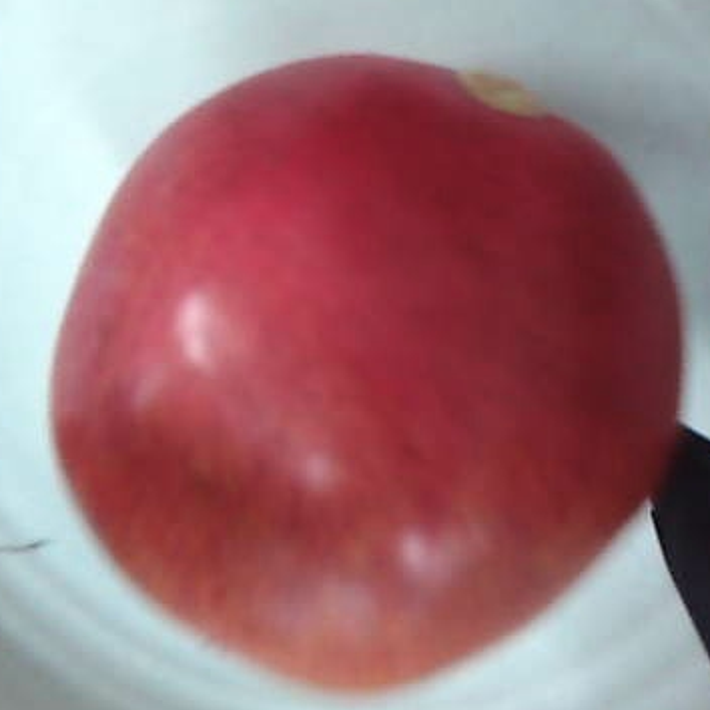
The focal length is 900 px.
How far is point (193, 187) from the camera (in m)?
0.098
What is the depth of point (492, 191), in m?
0.096
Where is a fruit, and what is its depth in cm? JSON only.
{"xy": [368, 356], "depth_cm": 9.0}
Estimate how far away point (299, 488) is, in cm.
9.2
